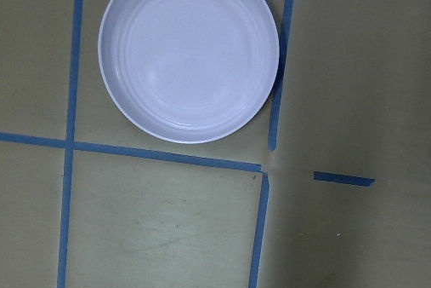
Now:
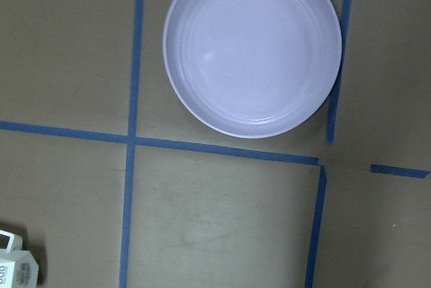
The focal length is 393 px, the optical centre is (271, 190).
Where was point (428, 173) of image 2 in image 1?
[372, 181]
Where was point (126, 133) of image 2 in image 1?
[64, 137]
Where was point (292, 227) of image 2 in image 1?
[234, 235]
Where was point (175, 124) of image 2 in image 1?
[114, 129]
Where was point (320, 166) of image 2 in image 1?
[262, 173]
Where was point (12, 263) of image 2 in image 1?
out of view
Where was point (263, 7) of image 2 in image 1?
[203, 11]
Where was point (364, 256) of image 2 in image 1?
[308, 266]
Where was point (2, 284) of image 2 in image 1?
out of view
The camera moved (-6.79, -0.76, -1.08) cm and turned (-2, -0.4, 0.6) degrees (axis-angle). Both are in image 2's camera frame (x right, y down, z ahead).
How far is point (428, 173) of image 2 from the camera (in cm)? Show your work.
Match in image 1: (372, 181)
Lens distortion: small
Corrected for the turn = (372, 181) rotated by (2, 0.4, -0.6) degrees = (375, 166)
Disparity in x = 375 - 428 = -53 px
Pixels from centre = 375 - 271 = 104 px
Depth = (focal length × move right - pixels from centre × move ahead) / disparity = (393 × (-6.79) - 104 × (-1.08)) / (-53) = (-2668.47 - (-112.32)) / (-53) = -2556.15 / (-53) = 48.2 cm
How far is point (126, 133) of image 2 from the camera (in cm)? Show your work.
Match in image 1: (64, 137)
Lens distortion: small
Corrected for the turn = (64, 137) rotated by (2, 0.4, -0.6) degrees = (66, 125)
Disparity in x = 66 - 126 = -60 px
Pixels from centre = 66 - 271 = -205 px
Depth = (focal length × move right - pixels from centre × move ahead) / disparity = (393 × (-6.79) - (-205) × (-1.08)) / (-60) = (-2668.47 - 221.4) / (-60) = -2889.87 / (-60) = 48.2 cm
